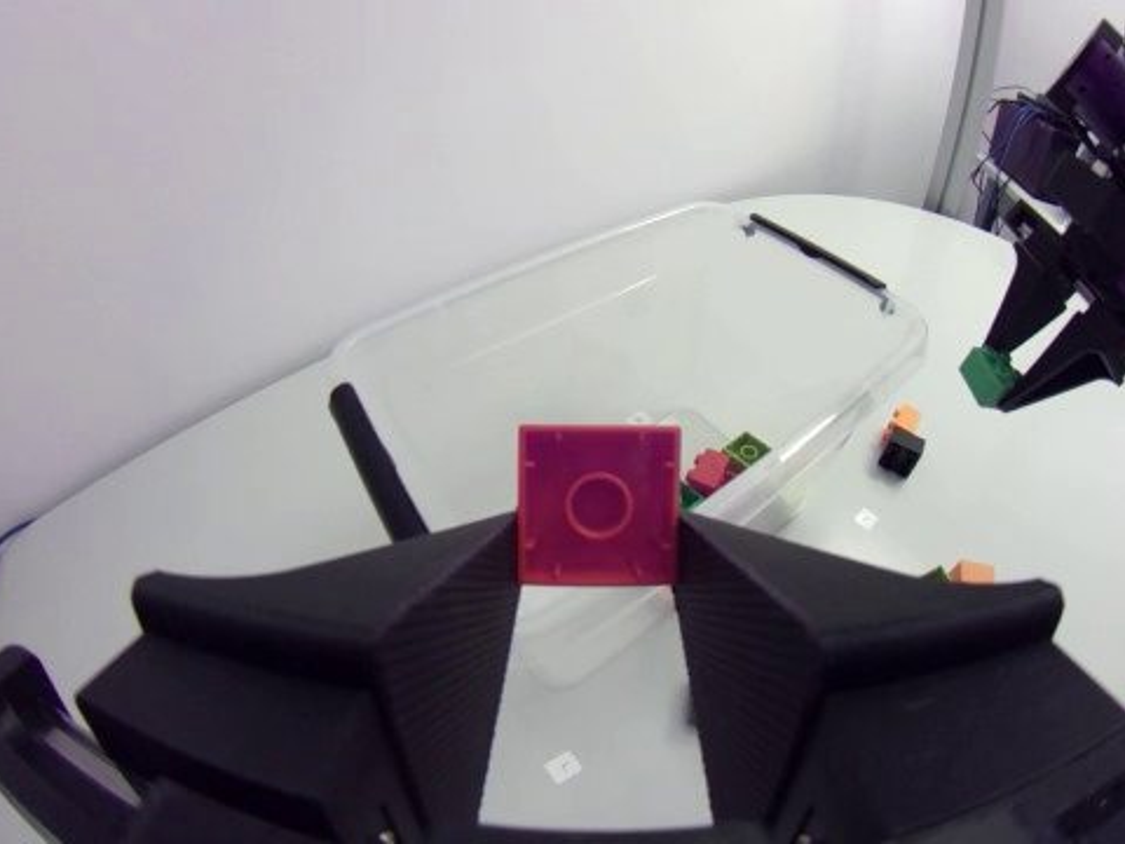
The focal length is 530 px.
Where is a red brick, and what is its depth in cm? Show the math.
Pixel: (601, 502)
Edges: (516, 506), (678, 506)
Size in the image = 678 − 516 = 162 px
True size ≈ 3.2 cm
Depth = focal length × true size / size in the image = 530 × 3.2 / 162 = 10.5 cm
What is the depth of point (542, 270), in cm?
30.4
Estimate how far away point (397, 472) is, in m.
0.190
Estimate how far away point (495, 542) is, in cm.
8.5
